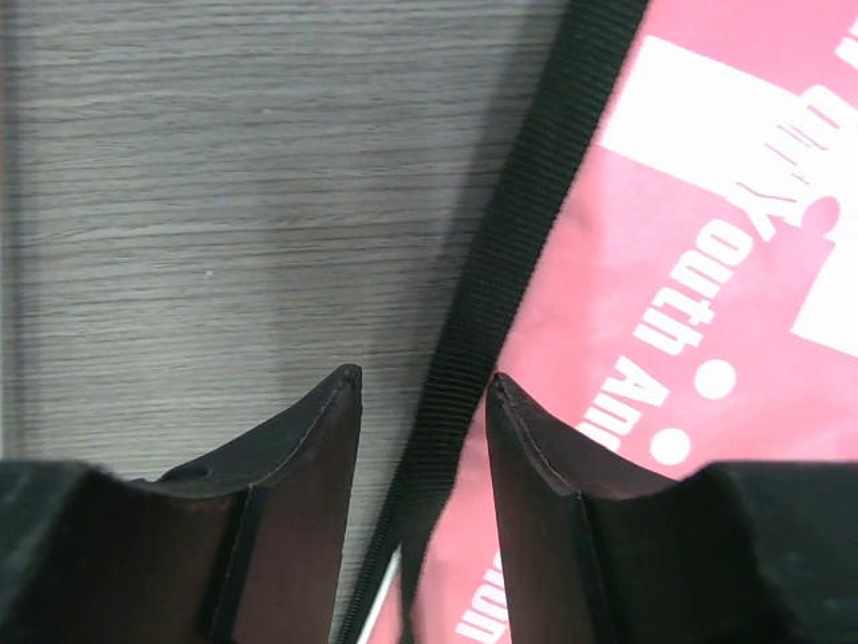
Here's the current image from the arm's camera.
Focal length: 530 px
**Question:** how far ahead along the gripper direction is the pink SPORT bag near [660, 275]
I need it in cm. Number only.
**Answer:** 1.9

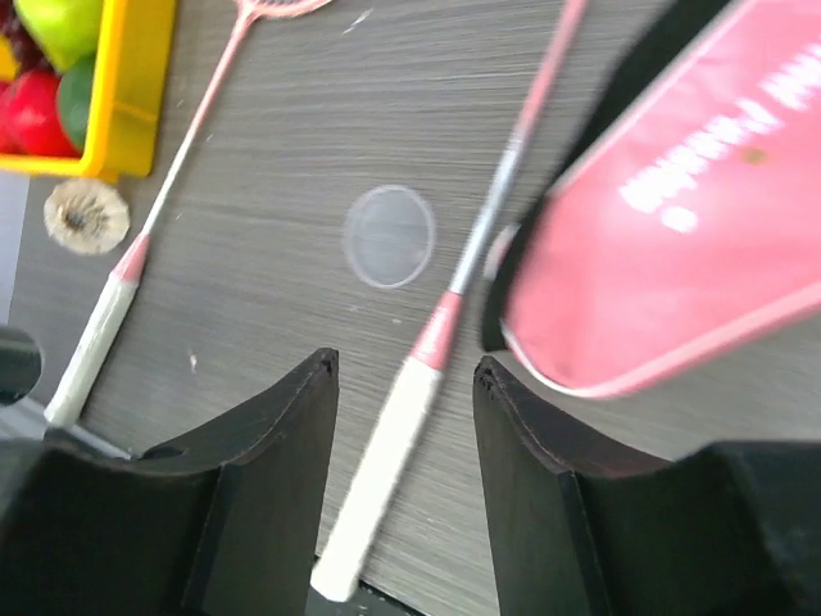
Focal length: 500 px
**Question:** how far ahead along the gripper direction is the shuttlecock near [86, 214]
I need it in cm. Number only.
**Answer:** 27.7

